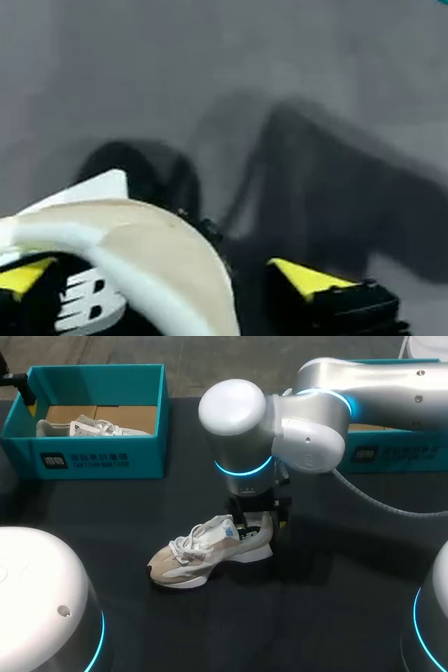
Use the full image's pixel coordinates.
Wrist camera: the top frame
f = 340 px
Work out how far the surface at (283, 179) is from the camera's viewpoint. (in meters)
0.208 meters
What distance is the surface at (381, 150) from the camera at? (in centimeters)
24.1 centimeters
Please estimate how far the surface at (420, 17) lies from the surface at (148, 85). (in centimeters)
29.8 centimeters
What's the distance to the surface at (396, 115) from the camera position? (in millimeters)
252 millimeters
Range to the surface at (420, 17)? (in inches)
11.3 inches
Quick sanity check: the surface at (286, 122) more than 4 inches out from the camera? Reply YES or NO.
YES
